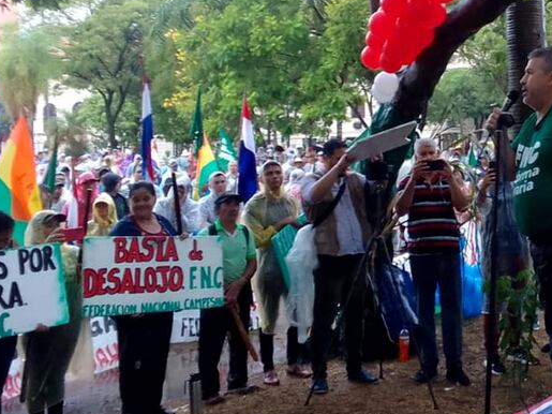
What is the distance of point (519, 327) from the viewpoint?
5728 mm

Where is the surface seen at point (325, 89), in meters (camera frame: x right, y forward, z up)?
(1.33, 20.87, 3.15)

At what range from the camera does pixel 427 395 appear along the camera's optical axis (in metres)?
5.76

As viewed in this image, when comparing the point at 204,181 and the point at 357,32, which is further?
the point at 357,32

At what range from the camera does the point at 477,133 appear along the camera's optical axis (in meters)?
6.54

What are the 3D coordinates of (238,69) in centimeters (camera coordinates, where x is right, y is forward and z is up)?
(-102, 2134, 377)

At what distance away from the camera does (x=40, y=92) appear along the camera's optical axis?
127ft

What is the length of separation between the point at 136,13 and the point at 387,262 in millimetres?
27824

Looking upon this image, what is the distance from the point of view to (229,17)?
67.5 ft

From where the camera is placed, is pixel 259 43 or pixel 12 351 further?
pixel 259 43

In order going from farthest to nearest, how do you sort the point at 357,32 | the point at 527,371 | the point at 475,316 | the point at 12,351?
the point at 357,32, the point at 475,316, the point at 527,371, the point at 12,351

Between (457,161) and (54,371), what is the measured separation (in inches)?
166

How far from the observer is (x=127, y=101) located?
3802 cm

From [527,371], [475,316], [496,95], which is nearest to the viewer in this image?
[527,371]

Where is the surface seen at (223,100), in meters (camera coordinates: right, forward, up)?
(-1.46, 21.73, 2.97)

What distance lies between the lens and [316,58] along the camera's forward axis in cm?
2118

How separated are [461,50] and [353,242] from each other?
2399cm

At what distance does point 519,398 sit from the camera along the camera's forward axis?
5589mm

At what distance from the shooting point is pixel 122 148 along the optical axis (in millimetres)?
41974

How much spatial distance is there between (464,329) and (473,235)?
3.64 ft

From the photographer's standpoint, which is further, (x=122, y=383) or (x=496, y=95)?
(x=496, y=95)

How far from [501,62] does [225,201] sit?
17.8 m

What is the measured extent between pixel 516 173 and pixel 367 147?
136cm
